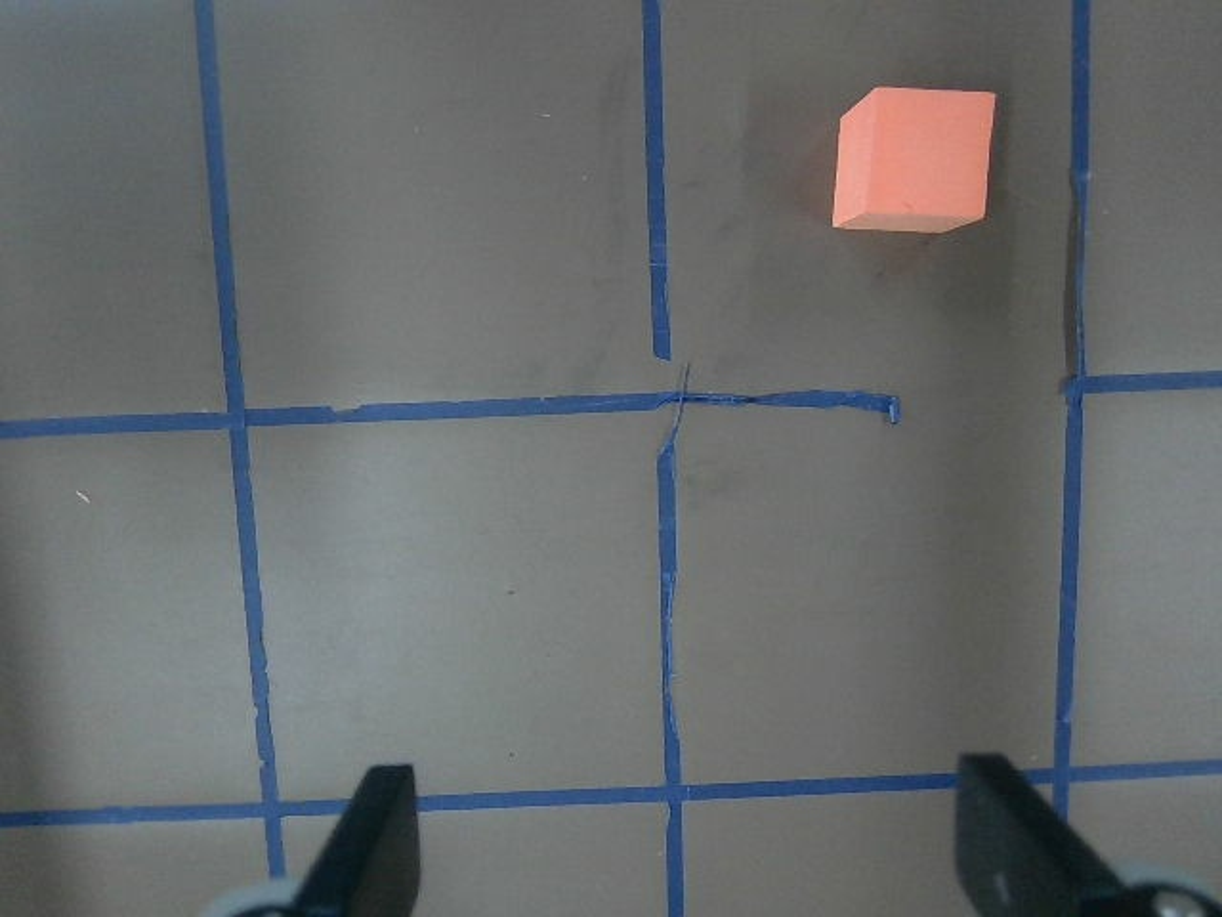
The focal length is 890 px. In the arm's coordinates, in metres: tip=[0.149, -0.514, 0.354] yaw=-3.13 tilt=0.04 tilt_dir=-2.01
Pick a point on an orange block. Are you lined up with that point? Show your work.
Orange block: at (917, 161)
Going straight down, the gripper lands at: (630, 520)
Gap right in the image ≈ 0.143 m
Gap up in the image ≈ 0.182 m
Image right, in the arm's axes = (cos(yaw), sin(yaw)) = (cos(-3.13), sin(-3.13)) = (-1.000, -0.012)
Image up, in the arm's axes = (-sin(yaw), cos(yaw)) = (0.012, -1.000)
Move = gap right · image right + gap up · image up = 0.143 · (-1.000, -0.012) + 0.182 · (0.012, -1.000) = (-0.141, -0.184) m
Goal = tip + move = (0.149, -0.514) + (-0.141, -0.184) = (0.008, -0.698) m
Length of the move = √((-0.141)² + (-0.184)²) = 0.232 m
Lined up (within 0.02 m)? 0.232 ≥ 0.02, so no
